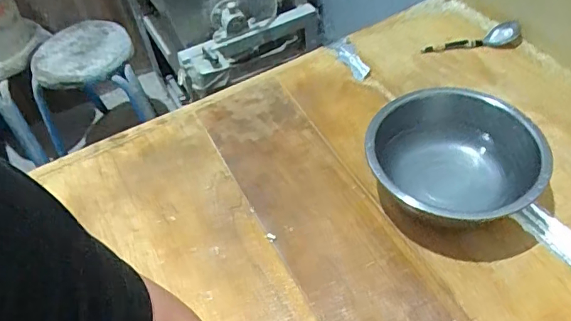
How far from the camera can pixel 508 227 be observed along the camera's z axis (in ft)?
1.933

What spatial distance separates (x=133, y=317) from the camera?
0.816ft

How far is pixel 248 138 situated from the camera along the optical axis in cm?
73.2

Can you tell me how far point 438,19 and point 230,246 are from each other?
1.775 ft

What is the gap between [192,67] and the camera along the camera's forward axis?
122.6 centimetres

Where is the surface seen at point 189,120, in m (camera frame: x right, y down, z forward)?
(-0.152, -0.064, 0.759)

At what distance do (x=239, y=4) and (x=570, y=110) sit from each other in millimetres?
748

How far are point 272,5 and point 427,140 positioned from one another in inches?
26.22

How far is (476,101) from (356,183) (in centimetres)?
18.4

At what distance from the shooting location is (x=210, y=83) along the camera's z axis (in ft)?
3.928

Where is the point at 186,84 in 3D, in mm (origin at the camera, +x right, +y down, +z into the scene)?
(-261, -199, 1264)

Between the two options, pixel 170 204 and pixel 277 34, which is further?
pixel 277 34

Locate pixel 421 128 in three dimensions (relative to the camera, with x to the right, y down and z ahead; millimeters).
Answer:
(180, -42, 639)

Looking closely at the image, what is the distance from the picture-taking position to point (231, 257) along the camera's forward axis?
61.1 cm

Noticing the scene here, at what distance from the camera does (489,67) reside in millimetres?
791

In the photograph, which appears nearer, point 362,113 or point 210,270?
point 210,270

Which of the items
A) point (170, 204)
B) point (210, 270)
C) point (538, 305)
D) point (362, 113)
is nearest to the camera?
point (538, 305)

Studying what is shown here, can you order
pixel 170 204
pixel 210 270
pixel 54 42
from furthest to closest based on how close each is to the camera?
pixel 54 42
pixel 170 204
pixel 210 270

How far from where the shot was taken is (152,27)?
204.1 centimetres

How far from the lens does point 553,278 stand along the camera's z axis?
0.549m

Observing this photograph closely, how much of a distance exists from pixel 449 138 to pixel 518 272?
18.3 cm

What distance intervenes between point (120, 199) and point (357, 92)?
1.309ft

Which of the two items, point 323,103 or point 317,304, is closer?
point 317,304
